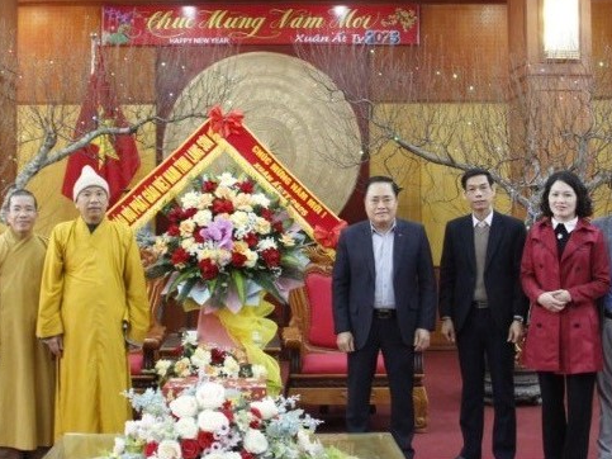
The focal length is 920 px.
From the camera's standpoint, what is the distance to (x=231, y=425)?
252cm

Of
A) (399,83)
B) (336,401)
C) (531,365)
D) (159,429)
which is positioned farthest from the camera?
(399,83)

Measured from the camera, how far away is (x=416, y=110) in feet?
26.9

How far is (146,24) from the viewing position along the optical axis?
28.2 ft

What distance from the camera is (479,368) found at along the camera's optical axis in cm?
441

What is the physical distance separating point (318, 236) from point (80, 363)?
4.92 ft

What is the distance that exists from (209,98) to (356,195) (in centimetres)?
178

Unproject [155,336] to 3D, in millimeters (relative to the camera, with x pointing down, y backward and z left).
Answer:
(628, -5337, 884)

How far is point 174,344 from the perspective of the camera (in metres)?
5.57

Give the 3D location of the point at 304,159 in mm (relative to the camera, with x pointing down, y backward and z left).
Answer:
(-662, -8612, 13)

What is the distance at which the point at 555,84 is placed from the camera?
7.57 m

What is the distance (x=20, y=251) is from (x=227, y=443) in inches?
92.6

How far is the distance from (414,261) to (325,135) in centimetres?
441

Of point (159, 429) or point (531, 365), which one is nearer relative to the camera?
point (159, 429)

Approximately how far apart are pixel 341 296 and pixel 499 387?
0.85 m

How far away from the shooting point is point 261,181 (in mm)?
5077

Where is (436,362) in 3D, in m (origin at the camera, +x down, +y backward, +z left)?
(1.18, -8.25, -1.16)

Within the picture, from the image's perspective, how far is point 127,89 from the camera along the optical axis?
766 centimetres

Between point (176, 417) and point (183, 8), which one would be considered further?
point (183, 8)

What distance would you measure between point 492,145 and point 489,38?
2211 mm

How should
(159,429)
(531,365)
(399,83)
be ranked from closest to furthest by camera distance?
(159,429)
(531,365)
(399,83)

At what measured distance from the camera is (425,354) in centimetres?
865

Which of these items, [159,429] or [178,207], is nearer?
[159,429]
